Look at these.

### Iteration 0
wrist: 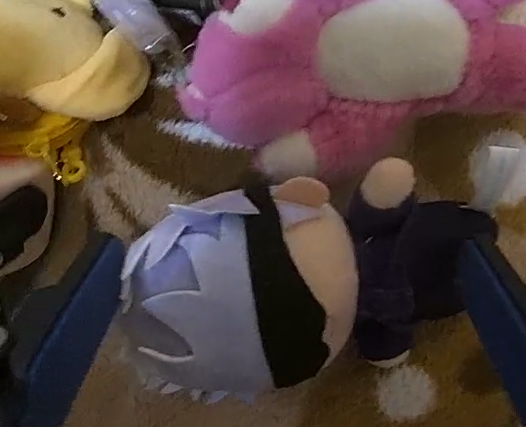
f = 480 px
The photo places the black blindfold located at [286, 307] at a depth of 4.2 in.
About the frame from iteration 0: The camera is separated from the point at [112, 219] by 7.3 in.
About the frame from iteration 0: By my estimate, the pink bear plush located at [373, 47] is 4.7 in from the camera.

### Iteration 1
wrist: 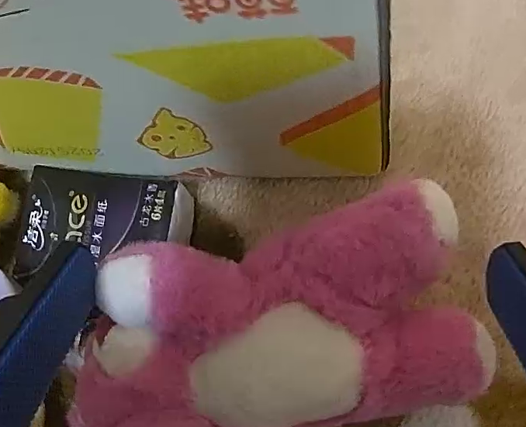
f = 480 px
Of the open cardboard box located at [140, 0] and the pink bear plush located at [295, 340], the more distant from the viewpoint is the pink bear plush.
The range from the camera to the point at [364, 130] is 5.1 in.
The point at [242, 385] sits 4.4 in from the camera.

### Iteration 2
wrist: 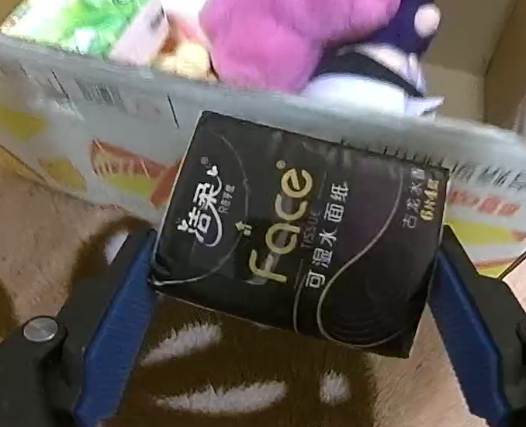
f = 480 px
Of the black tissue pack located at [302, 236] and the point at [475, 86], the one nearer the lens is the black tissue pack located at [302, 236].
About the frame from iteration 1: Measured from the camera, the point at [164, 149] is 6.0 in away.
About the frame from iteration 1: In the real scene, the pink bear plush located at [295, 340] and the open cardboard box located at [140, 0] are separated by 3.3 in, point to point.
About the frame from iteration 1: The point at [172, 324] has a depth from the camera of 4.3 in.
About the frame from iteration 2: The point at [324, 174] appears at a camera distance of 4.3 in.
